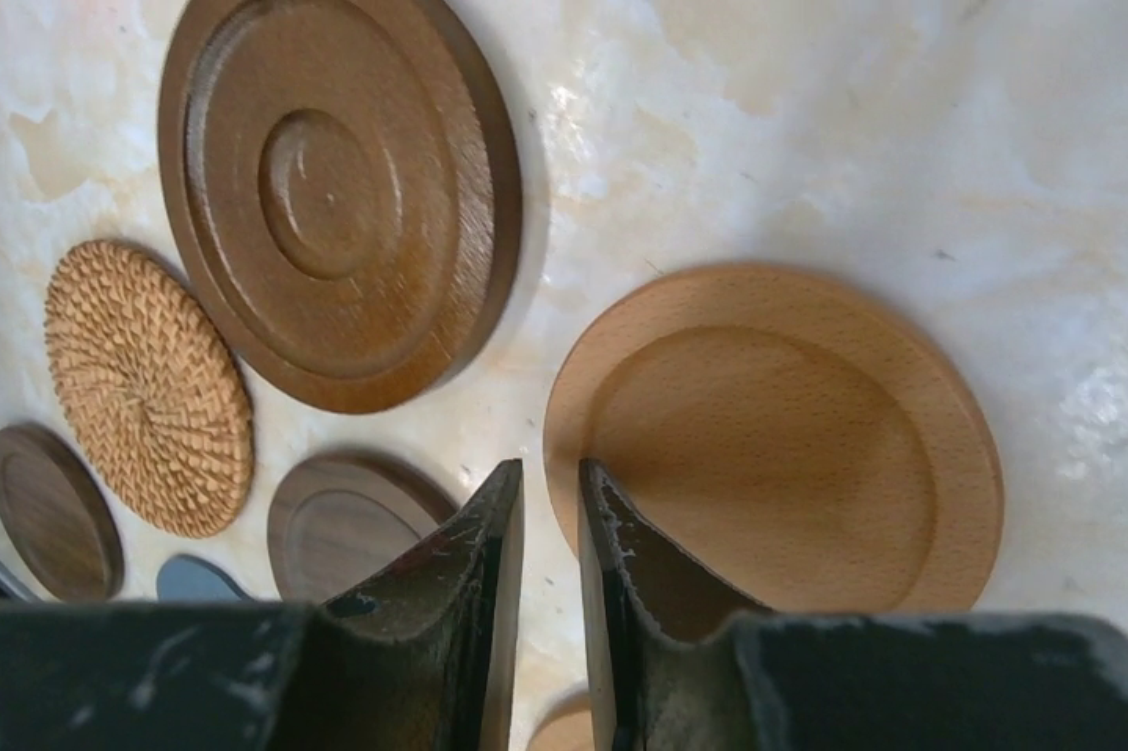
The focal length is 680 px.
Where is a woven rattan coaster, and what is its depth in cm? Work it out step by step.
Location: (151, 394)
Edges: (78, 247), (219, 529)
Size in pixels = sqrt((219 - 78)**2 + (529 - 247)**2) = 315 px
True size ~ 10.5 cm
Distance = focal length * true size / size in pixels = 680 * 10.5 / 315 = 22.7 cm
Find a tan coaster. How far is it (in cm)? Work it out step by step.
Location: (775, 413)
Edges: (561, 373), (1002, 502)
Size in pixels = sqrt((1002 - 561)**2 + (502 - 373)**2) = 459 px
True size ~ 8.5 cm
Distance = focal length * true size / size in pixels = 680 * 8.5 / 459 = 12.6 cm
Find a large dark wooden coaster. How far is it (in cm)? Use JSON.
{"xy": [341, 156], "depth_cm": 16.1}
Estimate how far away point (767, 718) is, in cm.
3.0
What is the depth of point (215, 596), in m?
0.256
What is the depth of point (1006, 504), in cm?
11.9
